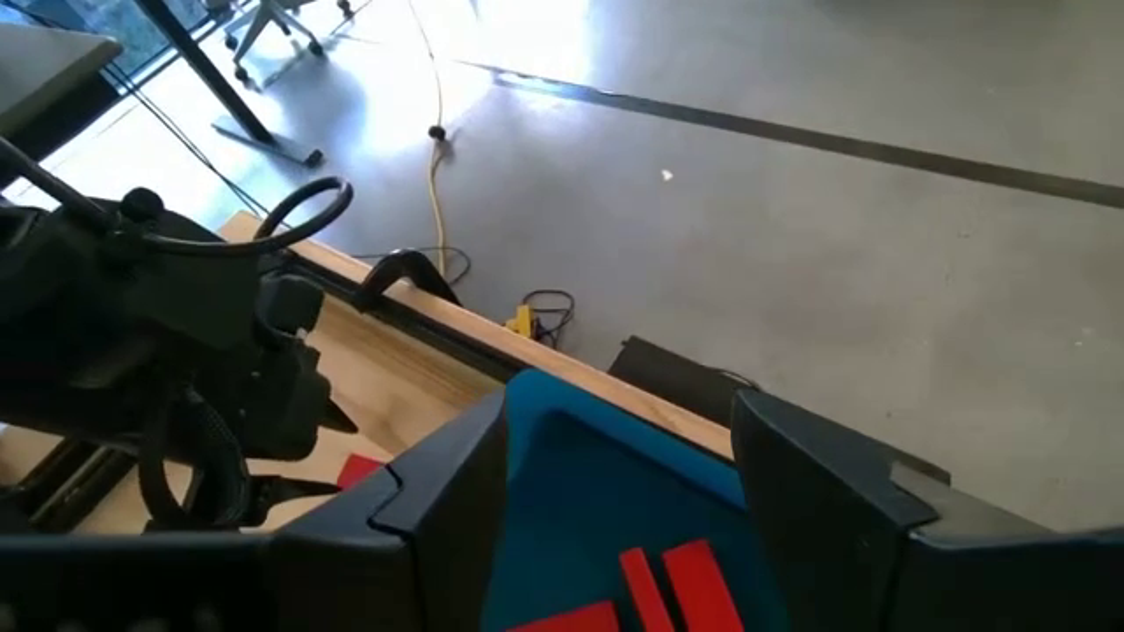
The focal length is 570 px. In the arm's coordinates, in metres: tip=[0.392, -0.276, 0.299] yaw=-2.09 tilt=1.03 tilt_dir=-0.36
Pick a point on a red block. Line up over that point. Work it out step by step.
Red block: at (699, 588)
Spot straight below the gripper: below the picture
Offset right in the picture ≈ -0.004 m
Offset up in the picture ≈ 0.024 m
Picture right, in the arm's axes = (cos(yaw), sin(yaw)) = (cos(-2.09), sin(-2.09)) = (-0.496, -0.868)
Picture up, in the arm's axes = (-sin(yaw), cos(yaw)) = (0.868, -0.496)
Move = offset right × picture right + offset up × picture up = -0.004 × (-0.496, -0.868) + 0.024 × (0.868, -0.496) = (0.023, -0.008) m
Target = tip + move = (0.392, -0.276) + (0.023, -0.008) = (0.415, -0.284) m
Length of the move = √(0.023² + (-0.008)²) = 0.024 m
Lined up before the move (within 0.02 m)? 0.024 ≥ 0.02, so no
